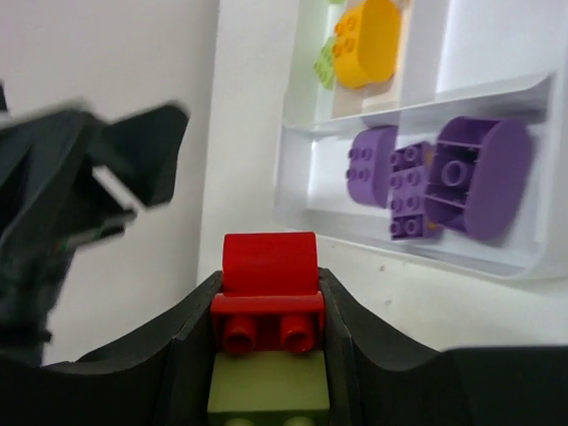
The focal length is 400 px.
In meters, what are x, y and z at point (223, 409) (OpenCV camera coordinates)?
(-0.015, 0.048, 0.095)

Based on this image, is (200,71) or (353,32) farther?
(200,71)

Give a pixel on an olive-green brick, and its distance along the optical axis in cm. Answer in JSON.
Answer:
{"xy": [265, 399], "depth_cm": 9.6}

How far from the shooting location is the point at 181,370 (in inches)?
3.08

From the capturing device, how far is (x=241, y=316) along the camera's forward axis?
4.20 inches

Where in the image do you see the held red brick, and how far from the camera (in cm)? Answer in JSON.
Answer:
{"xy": [268, 264], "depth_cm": 12.6}

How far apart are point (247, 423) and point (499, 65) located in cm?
23.3

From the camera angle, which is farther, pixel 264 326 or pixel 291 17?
pixel 291 17

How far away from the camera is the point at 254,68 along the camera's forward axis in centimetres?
58.0

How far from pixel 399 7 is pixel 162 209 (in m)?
0.626

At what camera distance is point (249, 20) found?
615mm

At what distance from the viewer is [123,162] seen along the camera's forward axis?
25.7 centimetres

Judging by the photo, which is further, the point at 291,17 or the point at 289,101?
the point at 291,17

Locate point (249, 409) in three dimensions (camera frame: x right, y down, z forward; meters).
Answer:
(-0.008, 0.048, 0.094)

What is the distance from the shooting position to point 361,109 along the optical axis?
1.088 feet

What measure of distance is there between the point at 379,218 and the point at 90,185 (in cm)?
20.9

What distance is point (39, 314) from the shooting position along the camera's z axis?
0.971ft

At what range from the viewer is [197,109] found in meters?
0.824

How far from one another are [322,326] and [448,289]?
17.5 centimetres
